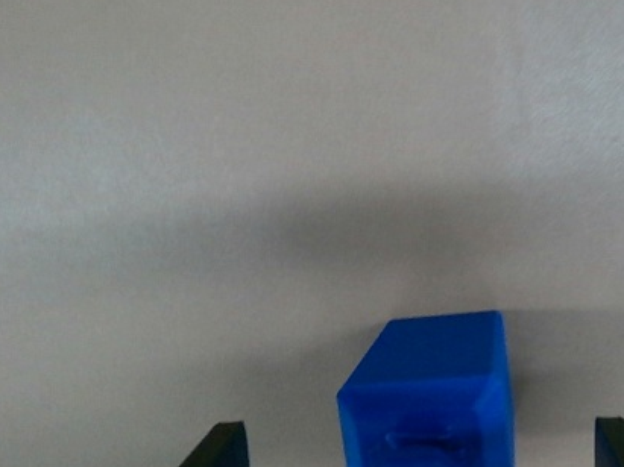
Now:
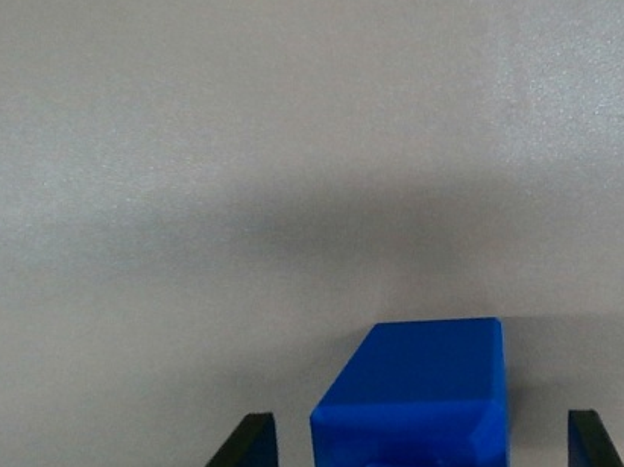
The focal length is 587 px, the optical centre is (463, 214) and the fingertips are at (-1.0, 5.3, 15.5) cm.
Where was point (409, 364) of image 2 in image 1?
[421, 352]
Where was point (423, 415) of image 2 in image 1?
[434, 393]
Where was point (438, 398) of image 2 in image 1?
[447, 379]
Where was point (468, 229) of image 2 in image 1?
[475, 236]
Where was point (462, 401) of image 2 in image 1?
[467, 377]
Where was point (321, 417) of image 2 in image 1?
[346, 395]
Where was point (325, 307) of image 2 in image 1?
[345, 303]
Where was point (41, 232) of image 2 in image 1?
[95, 231]
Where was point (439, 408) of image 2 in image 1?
[448, 387]
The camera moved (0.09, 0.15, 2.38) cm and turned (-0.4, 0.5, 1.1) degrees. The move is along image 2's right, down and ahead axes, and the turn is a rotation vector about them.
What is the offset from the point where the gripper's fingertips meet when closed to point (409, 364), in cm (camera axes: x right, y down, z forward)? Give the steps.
Match in image 1: (421, 352)
Lens distortion: small
With the camera's turn undone = (421, 352) rotated by (0.4, -0.5, -1.1) degrees = (419, 349)
Disparity in y = 349 - 364 = -15 px
Pixels from centre = 349 - 214 = 135 px
Depth = (focal length * move down - pixels from centre * move ahead) / disparity = (587 * 0.15 - 135 * 2.38) / (-15) = (88.05 - 321.3) / (-15) = -233.25 / (-15) = 15.6 cm
Right of the camera = (x - centre x) * depth / focal length = (409 - 463) * 15.6 / 587 = -1.4 cm
Down from the camera = (y - centre y) * depth / focal length = (364 - 214) * 15.6 / 587 = 4.0 cm
From the fingertips = (right, down, depth) - fingertips = (-1.4, 4.0, 15.6) - (-1.0, 5.3, 15.5) = (-0.4, -1.3, 0.1) cm
Would closing now pinch that exact spot? maybe
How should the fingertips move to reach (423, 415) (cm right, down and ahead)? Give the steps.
Match in image 1: (434, 393)
Lens distortion: small
With the camera's turn undone = (434, 393) rotated by (0.4, -0.5, -1.1) degrees = (432, 389)
Disparity in y = 389 - 415 = -26 px
Pixels from centre = 389 - 214 = 175 px
Depth = (focal length * move down - pixels from centre * move ahead) / disparity = (587 * 0.15 - 175 * 2.38) / (-26) = (88.05 - 416.5) / (-26) = -328.45 / (-26) = 12.6 cm
Right of the camera = (x - centre x) * depth / focal length = (423 - 463) * 12.6 / 587 = -0.9 cm
Down from the camera = (y - centre y) * depth / focal length = (415 - 214) * 12.6 / 587 = 4.3 cm
From the fingertips = (right, down, depth) - fingertips = (-0.9, 4.3, 12.6) - (-1.0, 5.3, 15.5) = (0.1, -1.0, -2.9) cm
Would closing now pinch that exact spot? maybe
